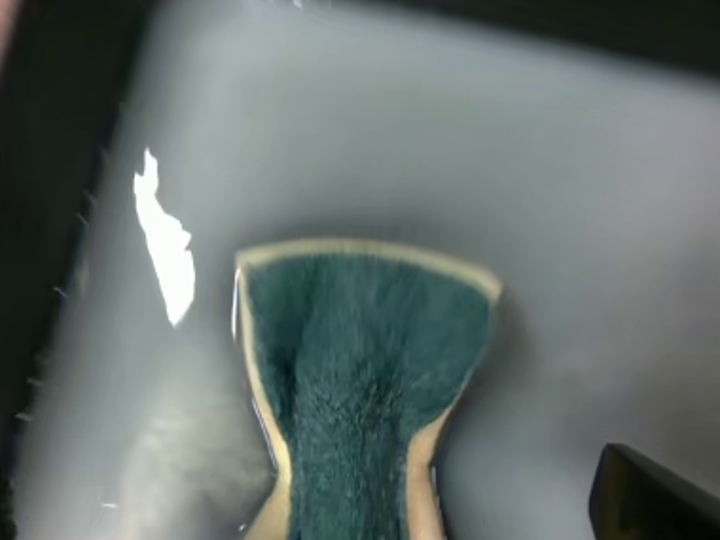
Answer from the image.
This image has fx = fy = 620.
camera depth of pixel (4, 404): 0.138 metres
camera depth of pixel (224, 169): 0.148 metres
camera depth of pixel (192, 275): 0.147 metres
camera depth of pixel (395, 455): 0.116 metres
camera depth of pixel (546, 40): 0.146 metres
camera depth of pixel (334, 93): 0.148 metres
